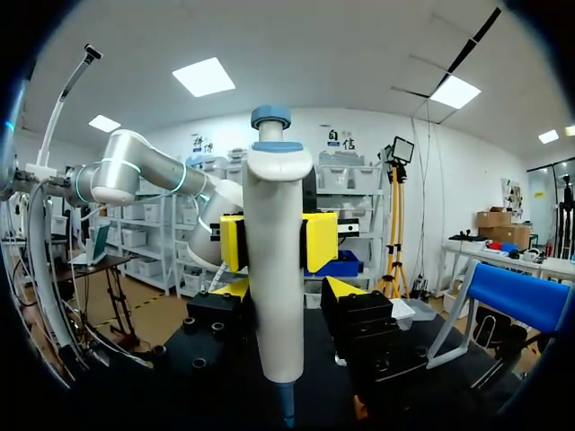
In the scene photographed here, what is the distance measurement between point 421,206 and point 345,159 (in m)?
1.264

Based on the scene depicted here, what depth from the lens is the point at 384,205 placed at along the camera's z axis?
5.554ft

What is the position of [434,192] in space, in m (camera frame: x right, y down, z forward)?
(2.059, -0.252, 2.158)

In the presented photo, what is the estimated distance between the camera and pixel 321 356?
37.7 centimetres

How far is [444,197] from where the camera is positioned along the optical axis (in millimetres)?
2138

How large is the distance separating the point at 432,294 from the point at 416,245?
0.806 meters

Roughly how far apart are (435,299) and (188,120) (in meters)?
4.632

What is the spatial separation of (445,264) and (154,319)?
12.460 feet

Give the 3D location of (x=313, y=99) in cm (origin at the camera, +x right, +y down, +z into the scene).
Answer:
(28.4, -145.9, 218.3)

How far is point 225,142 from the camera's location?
2.484 meters

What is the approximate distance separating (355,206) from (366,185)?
275 millimetres

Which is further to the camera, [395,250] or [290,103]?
[290,103]

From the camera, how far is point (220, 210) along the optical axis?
329 mm

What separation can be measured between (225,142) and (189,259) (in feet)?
5.431

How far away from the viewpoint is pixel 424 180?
7.149ft

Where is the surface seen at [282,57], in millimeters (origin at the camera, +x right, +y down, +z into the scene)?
(-88, -1517, 1427)

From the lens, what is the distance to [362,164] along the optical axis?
2.264m

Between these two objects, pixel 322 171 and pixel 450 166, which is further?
pixel 450 166

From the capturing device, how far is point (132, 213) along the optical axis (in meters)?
2.104

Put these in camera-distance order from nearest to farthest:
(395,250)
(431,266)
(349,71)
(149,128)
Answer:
(349,71)
(395,250)
(431,266)
(149,128)

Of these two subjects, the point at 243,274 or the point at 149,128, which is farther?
the point at 149,128

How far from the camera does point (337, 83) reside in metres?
1.824

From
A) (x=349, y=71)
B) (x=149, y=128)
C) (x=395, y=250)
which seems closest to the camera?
(x=349, y=71)
